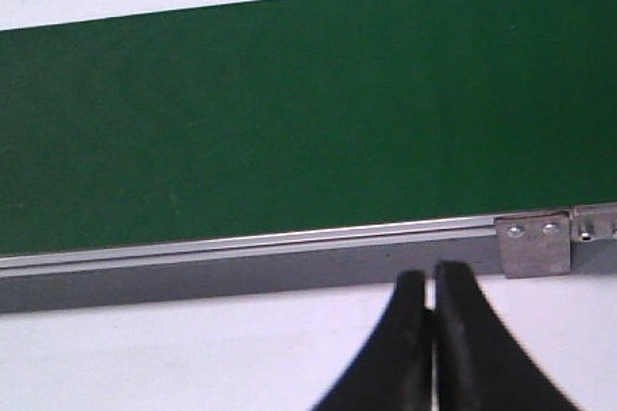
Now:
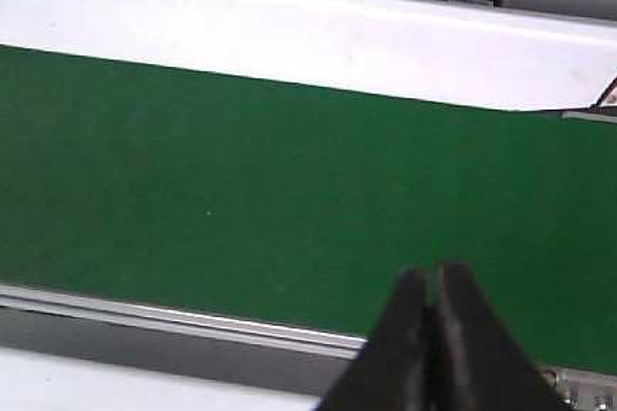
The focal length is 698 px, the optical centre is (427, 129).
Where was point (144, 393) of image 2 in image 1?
[205, 318]
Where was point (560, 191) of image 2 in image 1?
[545, 40]
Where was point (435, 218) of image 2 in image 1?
[428, 97]
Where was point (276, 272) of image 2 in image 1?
[289, 184]
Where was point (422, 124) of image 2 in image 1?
[397, 9]
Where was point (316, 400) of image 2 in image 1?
[361, 288]
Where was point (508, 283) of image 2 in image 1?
[509, 141]
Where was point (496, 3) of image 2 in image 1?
out of view
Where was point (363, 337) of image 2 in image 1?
[383, 223]
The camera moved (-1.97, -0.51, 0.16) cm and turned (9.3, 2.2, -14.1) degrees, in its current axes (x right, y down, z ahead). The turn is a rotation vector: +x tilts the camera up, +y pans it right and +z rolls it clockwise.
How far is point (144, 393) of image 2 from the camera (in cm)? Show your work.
Same point in image 1: (205, 318)
Lens distortion: small
Corrected for the turn = (205, 318) rotated by (-9.3, -2.2, 14.1) degrees = (106, 380)
Shift in x = 106 - 144 = -38 px
Pixels from centre = 106 - 427 = -321 px
Depth = (focal length * move right - pixels from centre * move ahead) / shift = (698 * (-1.97) - (-321) * 0.16) / (-38) = (-1375.06 - (-51.36)) / (-38) = -1323.7 / (-38) = 34.8 cm
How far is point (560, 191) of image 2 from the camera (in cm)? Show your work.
Same point in image 1: (545, 40)
Lens distortion: small
Corrected for the turn = (545, 40) rotated by (-9.3, -2.2, 14.1) degrees = (521, 181)
Shift in x = 521 - 560 = -39 px
Pixels from centre = 521 - 427 = 94 px
Depth = (focal length * move right - pixels from centre * move ahead) / shift = (698 * (-1.97) - 94 * 0.16) / (-39) = (-1375.06 - 15.04) / (-39) = -1390.1 / (-39) = 35.6 cm
